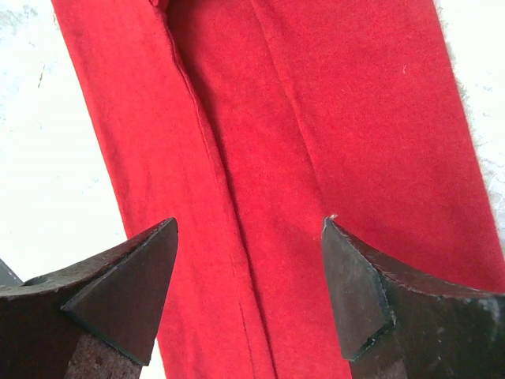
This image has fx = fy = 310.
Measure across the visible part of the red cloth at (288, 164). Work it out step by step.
Actual span ≈ 27.3 cm
Endpoints: (120, 211), (463, 116)
Apparent span = √((463 − 120)² + (211 − 116)²) = 356 px
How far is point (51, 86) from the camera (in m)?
0.30
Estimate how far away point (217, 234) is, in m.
0.25
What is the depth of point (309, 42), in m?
0.19
